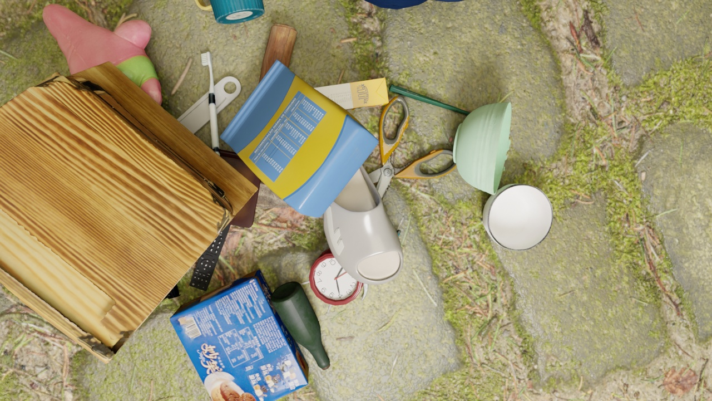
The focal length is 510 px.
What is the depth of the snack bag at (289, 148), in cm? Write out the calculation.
Edge pixels: (243, 104), (348, 183)
True span across the line of sight ~ 19.8 cm
Span in pixels = sqrt((348 - 243)**2 + (183 - 104)**2) = 131 px
Distance = focal length * true span / span in pixels = 510 * 19.8 / 131 = 77.1 cm
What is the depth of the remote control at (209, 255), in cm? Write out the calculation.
Edge pixels: (229, 224), (204, 291)
True span across the line of sight ~ 12.0 cm
Span in pixels = sqrt((229 - 204)**2 + (291 - 224)**2) = 72 px
Distance = focal length * true span / span in pixels = 510 * 12.0 / 72 = 85.0 cm
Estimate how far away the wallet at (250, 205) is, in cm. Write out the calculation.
Edge pixels: (232, 151), (243, 227)
True span across the line of sight ~ 12.3 cm
Span in pixels = sqrt((243 - 232)**2 + (227 - 151)**2) = 77 px
Distance = focal length * true span / span in pixels = 510 * 12.3 / 77 = 81.5 cm
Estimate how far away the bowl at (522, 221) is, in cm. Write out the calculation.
Edge pixels: (483, 217), (552, 217)
True span across the line of sight ~ 12.1 cm
Span in pixels = 552 - 483 = 69 px
Distance = focal length * true span / span in pixels = 510 * 12.1 / 69 = 89.4 cm
